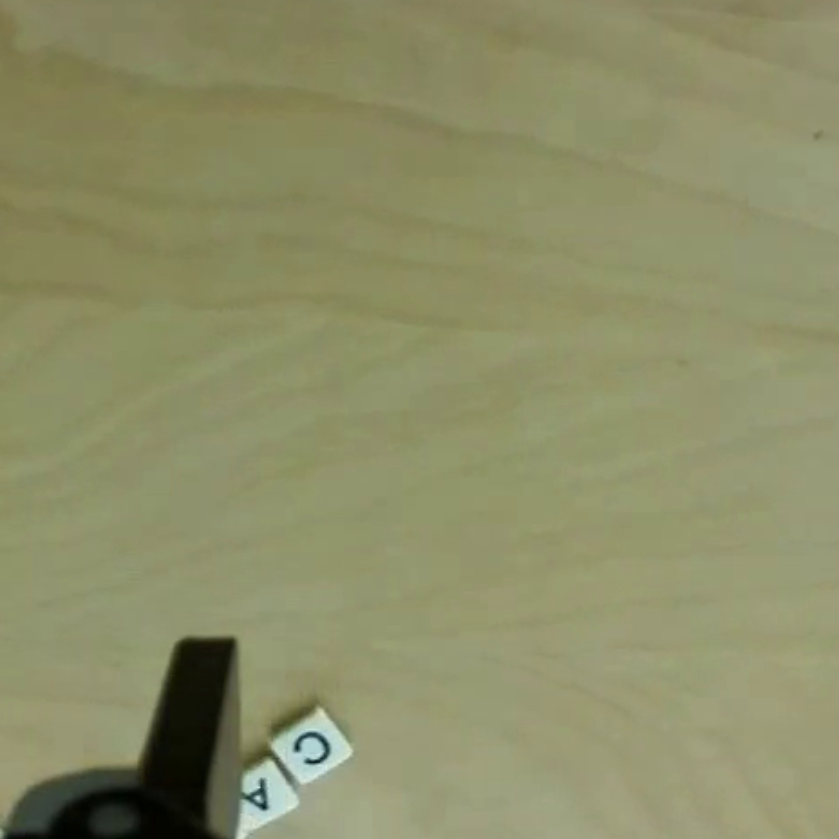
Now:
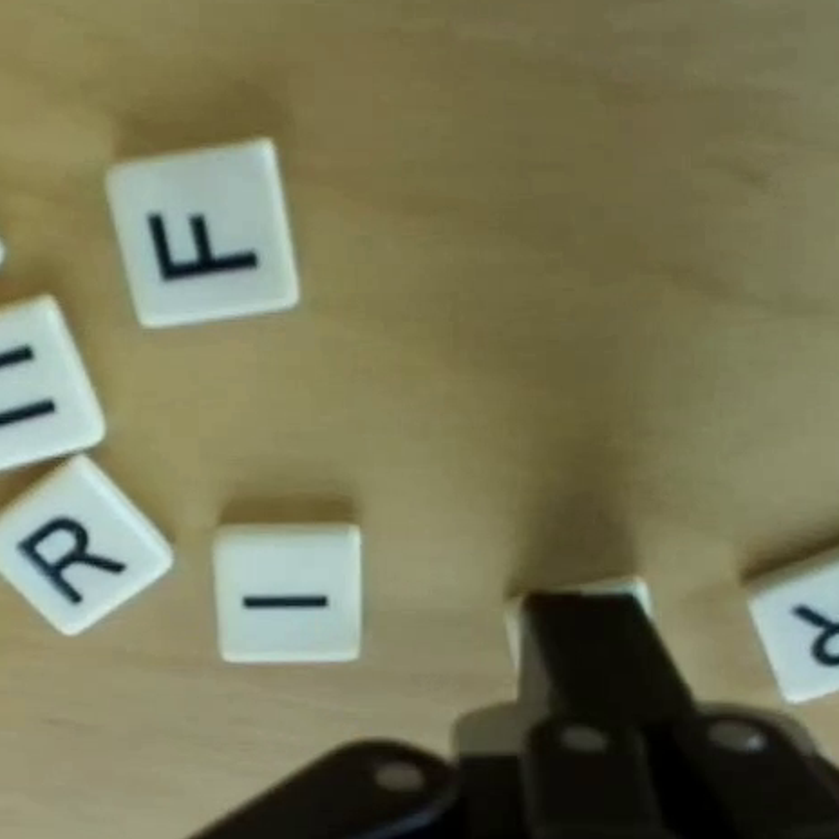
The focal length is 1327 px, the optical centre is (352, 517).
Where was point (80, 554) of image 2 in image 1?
out of view
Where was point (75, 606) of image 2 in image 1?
out of view
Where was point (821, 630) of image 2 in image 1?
hidden
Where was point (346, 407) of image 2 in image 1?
out of view
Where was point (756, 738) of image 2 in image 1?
on the gripper
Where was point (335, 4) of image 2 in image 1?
out of view
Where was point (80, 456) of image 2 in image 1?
out of view
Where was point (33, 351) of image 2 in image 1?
out of view
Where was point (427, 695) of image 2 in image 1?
out of view
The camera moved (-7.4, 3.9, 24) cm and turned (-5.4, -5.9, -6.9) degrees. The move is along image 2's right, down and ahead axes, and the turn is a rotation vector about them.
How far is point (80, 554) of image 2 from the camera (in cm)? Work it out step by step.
Match in image 1: out of view, so can't triangulate
Estimated depth ~ 16.7 cm
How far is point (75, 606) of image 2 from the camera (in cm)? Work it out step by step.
Match in image 1: out of view, so can't triangulate
Estimated depth ~ 17.1 cm
